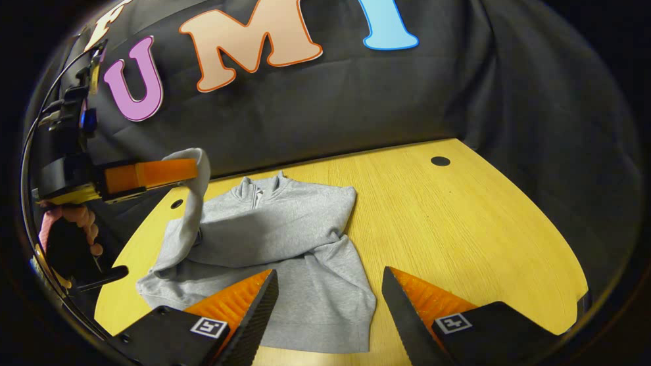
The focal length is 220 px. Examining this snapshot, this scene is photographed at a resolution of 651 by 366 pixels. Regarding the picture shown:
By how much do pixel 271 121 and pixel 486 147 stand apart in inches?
32.43

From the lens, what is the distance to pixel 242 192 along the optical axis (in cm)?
54.7

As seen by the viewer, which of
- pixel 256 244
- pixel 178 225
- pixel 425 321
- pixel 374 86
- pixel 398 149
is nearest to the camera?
pixel 425 321

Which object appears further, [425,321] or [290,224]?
[290,224]

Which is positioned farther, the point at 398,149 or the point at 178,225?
the point at 398,149

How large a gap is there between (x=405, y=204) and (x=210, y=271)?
1.337 ft

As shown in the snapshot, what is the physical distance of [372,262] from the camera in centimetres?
30.1

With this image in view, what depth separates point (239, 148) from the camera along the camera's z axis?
599 millimetres

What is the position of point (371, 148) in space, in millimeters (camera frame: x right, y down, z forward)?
(138, -120, 621)

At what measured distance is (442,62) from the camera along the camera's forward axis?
48.1 centimetres

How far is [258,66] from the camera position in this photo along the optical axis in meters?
0.464

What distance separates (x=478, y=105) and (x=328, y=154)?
0.601 metres

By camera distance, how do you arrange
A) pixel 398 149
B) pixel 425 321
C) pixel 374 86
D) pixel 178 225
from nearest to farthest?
1. pixel 425 321
2. pixel 178 225
3. pixel 374 86
4. pixel 398 149

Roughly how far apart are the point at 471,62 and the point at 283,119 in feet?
2.278

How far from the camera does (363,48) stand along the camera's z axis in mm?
463

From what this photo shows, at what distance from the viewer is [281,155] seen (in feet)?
2.029

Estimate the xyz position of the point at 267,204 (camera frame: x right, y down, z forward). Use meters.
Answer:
(-0.135, 0.055, 0.476)

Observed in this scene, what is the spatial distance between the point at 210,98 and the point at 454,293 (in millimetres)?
735

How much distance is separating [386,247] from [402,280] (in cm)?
21.8

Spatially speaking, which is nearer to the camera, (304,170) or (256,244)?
(256,244)

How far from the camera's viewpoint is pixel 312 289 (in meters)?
0.272

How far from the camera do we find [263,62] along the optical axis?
461 millimetres

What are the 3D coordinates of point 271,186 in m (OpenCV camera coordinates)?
(-0.139, 0.009, 0.528)
